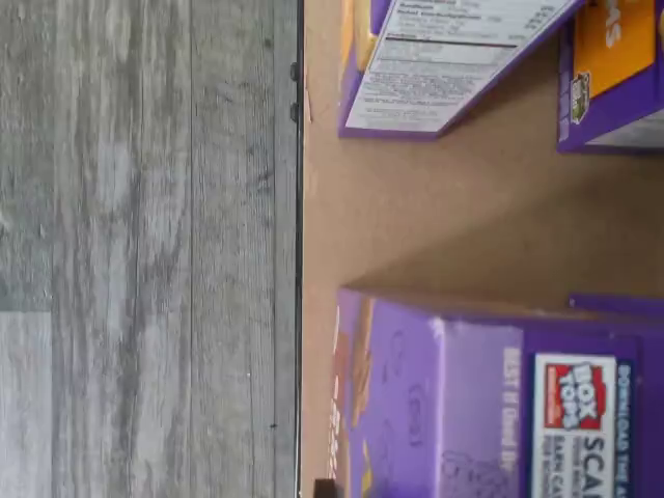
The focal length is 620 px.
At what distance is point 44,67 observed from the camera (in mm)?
352

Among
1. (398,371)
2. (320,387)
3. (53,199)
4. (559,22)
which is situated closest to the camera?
(398,371)

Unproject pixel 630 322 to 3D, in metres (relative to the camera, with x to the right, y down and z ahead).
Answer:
(0.049, 0.010, 0.106)

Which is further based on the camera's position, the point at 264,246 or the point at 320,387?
the point at 264,246

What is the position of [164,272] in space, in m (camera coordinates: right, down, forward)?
(-0.100, 0.007, 0.357)

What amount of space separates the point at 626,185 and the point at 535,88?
64mm

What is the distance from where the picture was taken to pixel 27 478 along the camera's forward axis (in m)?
0.348

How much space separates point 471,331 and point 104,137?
0.311 m

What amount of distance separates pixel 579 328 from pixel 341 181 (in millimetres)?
208

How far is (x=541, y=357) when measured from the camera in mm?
96

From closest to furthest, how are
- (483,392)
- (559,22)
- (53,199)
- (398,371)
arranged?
1. (483,392)
2. (398,371)
3. (559,22)
4. (53,199)

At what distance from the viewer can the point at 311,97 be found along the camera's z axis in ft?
0.974

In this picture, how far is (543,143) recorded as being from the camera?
0.991 ft

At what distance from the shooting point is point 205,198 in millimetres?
359

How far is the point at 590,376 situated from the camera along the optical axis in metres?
0.096

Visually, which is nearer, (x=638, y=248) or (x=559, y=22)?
(x=559, y=22)

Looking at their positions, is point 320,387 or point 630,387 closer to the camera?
point 630,387

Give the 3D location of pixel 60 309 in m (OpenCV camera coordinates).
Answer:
(-0.156, 0.027, 0.351)

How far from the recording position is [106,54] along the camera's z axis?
0.355 m

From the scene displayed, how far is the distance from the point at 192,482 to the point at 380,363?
0.826ft

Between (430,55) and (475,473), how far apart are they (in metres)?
0.125

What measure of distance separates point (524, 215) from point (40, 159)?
0.262 m

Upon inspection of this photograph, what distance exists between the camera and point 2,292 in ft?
1.143
